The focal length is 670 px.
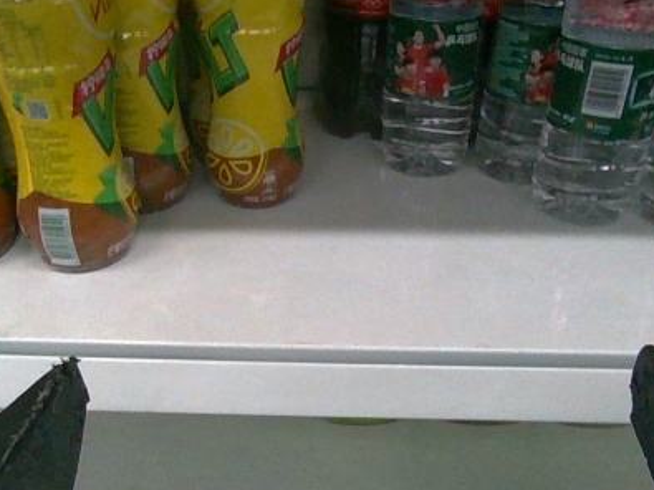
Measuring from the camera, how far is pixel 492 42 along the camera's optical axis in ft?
1.525

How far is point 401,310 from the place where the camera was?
14.01 inches

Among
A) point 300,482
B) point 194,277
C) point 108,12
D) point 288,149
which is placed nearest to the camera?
point 108,12

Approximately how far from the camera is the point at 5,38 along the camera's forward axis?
0.981 ft

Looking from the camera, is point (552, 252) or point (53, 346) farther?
point (552, 252)

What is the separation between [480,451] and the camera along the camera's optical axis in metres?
0.598

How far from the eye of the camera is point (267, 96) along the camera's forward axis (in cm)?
40.4

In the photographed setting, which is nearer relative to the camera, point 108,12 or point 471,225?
point 108,12

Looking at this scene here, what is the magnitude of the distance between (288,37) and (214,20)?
0.145 ft

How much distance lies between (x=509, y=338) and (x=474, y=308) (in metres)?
0.028

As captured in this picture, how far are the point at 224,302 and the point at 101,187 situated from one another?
9.0 centimetres

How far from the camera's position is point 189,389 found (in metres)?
0.324

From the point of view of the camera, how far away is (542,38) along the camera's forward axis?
0.432 meters

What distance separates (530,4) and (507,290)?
19.0 cm

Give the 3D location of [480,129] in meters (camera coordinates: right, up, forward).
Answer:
(0.112, 0.084, 0.490)

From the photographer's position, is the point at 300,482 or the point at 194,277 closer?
the point at 194,277

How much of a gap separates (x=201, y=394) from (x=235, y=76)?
18.8cm

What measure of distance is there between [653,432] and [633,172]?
35.9cm

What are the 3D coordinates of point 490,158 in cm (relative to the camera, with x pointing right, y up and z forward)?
(11.9, 6.4, 49.0)

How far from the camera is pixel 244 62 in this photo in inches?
15.29

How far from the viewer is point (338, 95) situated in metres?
0.537

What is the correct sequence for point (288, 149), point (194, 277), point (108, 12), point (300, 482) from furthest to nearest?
point (300, 482) → point (288, 149) → point (194, 277) → point (108, 12)

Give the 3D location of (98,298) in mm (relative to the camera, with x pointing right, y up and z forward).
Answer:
(-124, -29, 355)
